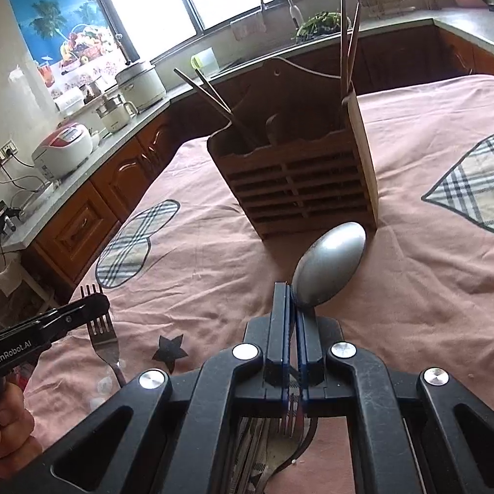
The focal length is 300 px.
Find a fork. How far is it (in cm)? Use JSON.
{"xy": [100, 329], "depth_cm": 19.5}
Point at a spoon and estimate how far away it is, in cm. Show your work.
Location: (329, 262)
Opposite edges: (294, 302), (362, 227)
Apparent size = √((362 − 294)² + (302 − 227)²) = 101 px
Actual size ≈ 4.0 cm
Distance = focal length × actual size ÷ apparent size = 300 × 4.0 ÷ 101 = 11.9 cm
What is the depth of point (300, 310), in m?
0.106
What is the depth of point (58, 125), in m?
1.347
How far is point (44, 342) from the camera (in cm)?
13.4
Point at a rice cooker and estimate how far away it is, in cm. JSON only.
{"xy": [65, 150], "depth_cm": 107.2}
